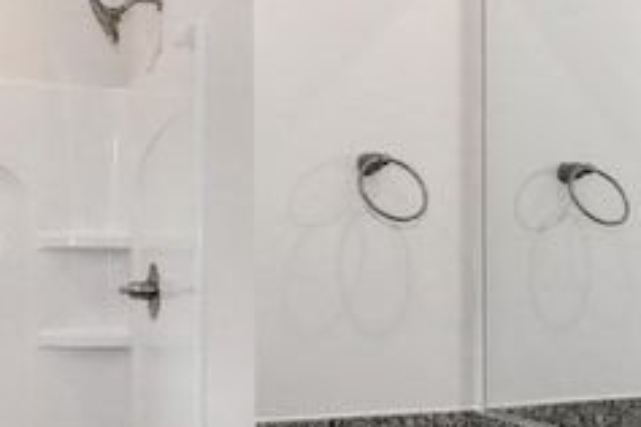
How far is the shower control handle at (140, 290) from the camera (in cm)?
220.4
